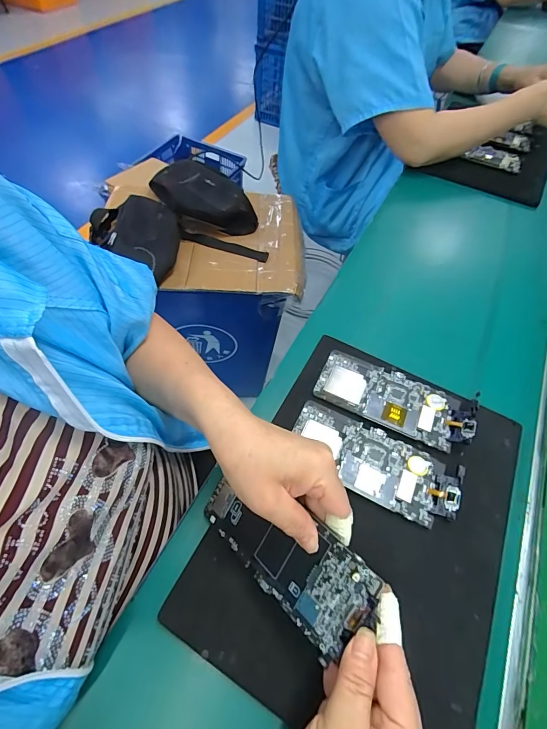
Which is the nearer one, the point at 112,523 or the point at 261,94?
the point at 112,523

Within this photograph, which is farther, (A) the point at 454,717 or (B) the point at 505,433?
(B) the point at 505,433

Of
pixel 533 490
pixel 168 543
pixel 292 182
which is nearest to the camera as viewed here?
pixel 168 543

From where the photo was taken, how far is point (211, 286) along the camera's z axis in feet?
2.30

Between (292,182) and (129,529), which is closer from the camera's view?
(129,529)

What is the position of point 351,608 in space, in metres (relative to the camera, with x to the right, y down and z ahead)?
(0.054, 0.171, 0.260)

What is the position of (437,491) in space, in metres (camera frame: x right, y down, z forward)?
(0.162, 0.125, 0.366)

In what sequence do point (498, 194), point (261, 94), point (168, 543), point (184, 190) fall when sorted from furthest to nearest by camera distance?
1. point (261, 94)
2. point (184, 190)
3. point (498, 194)
4. point (168, 543)

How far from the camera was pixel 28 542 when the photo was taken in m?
0.21

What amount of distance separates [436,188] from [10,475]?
78.6 cm

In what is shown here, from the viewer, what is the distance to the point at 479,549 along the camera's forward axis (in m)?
0.35

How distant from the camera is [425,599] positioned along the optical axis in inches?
13.16

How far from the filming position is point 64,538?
23.2 cm

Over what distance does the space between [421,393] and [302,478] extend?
0.23 m

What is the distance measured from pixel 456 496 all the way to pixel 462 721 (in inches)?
6.45

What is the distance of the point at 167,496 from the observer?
0.39 m

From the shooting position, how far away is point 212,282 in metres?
0.70

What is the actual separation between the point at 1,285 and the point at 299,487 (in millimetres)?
229

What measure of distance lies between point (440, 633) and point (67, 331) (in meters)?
0.39

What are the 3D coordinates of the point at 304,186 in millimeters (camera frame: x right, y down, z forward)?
(81, -478, 944)

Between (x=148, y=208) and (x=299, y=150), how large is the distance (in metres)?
0.42

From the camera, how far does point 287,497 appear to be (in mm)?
269

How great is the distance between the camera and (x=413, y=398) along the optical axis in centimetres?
42.4
